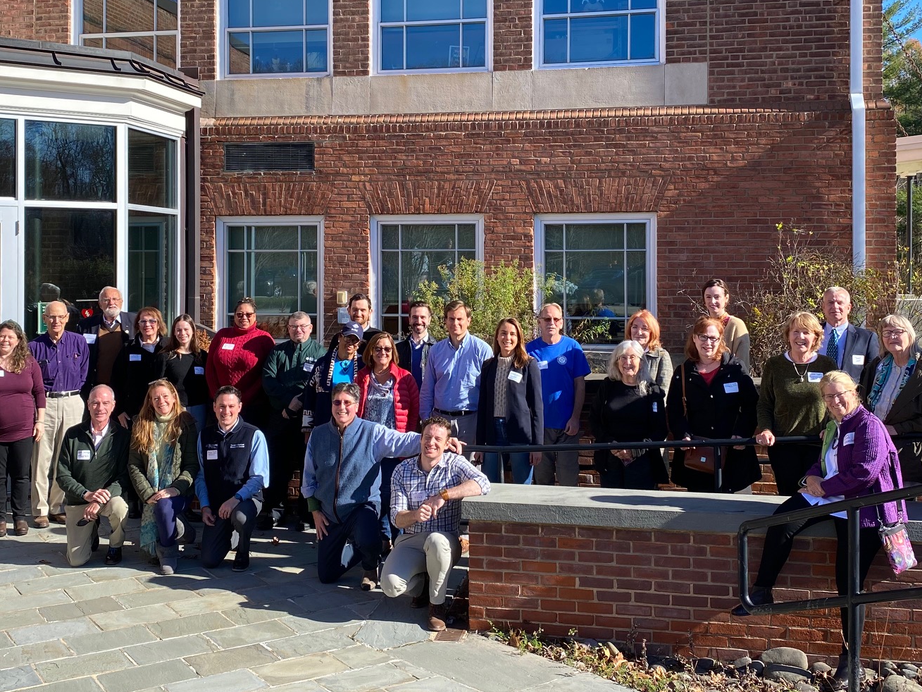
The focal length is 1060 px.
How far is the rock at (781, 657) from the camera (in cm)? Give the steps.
Endpoints: (760, 654), (807, 659)
Real span ≈ 24.9 cm
Apparent span = √((807 - 760)² + (659 - 654)²) = 47 px
Depth = focal length × real span / apparent span = 1060 × 24.9 / 47 = 561.6 cm
